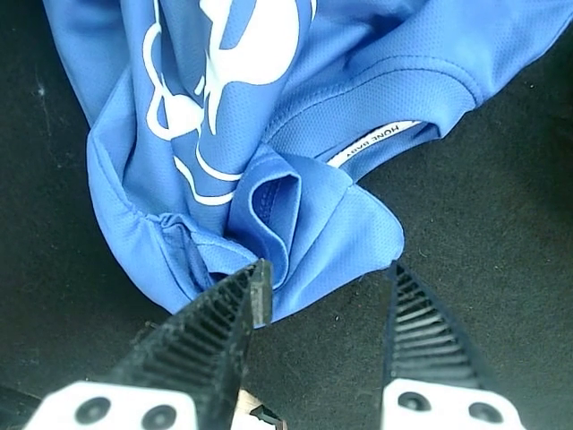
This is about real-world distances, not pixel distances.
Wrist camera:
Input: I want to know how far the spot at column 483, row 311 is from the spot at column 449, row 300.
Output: 2.1 cm
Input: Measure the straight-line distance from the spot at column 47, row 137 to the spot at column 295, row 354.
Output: 16.9 cm
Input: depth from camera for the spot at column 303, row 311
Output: 22.0 cm
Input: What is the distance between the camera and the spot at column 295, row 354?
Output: 22.5 cm
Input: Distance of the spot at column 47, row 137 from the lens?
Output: 19.9 cm
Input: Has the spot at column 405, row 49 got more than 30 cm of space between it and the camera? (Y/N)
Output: N
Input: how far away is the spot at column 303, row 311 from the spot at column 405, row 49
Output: 13.7 cm
